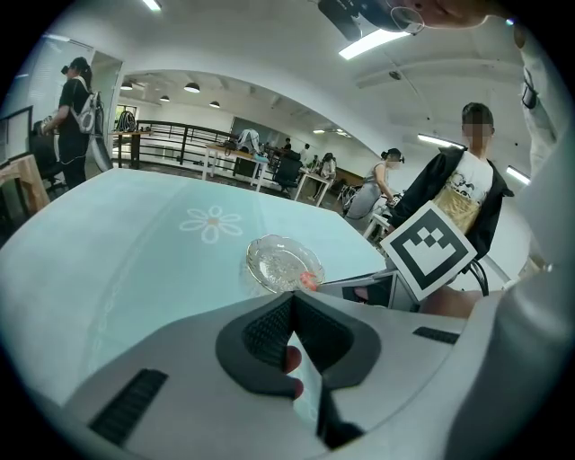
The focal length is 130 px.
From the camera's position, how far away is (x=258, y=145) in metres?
1.95

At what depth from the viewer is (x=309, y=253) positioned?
31.6 cm

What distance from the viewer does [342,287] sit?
0.520ft

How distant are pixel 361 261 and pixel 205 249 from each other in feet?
1.46

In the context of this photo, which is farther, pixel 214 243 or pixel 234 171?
pixel 234 171

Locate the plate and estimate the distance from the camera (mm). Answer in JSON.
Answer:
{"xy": [275, 260], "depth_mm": 280}

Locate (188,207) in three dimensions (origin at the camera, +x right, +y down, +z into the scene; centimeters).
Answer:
(-27.2, -5.5, 31.5)

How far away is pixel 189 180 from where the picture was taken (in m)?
0.45

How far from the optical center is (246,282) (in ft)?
0.71

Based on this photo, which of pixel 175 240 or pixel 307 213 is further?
pixel 307 213

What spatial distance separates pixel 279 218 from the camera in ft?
1.51

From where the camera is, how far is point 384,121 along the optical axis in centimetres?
281.8

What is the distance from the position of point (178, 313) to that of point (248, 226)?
0.25 metres

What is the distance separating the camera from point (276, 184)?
3162 millimetres

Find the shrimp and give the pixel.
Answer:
(309,281)

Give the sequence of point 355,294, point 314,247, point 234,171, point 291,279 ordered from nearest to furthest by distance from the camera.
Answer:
point 355,294 < point 291,279 < point 314,247 < point 234,171

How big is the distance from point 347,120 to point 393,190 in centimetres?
271.2

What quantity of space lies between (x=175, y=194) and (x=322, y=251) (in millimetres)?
477

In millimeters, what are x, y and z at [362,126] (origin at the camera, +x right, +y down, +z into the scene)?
(1885, -2648, 2789)
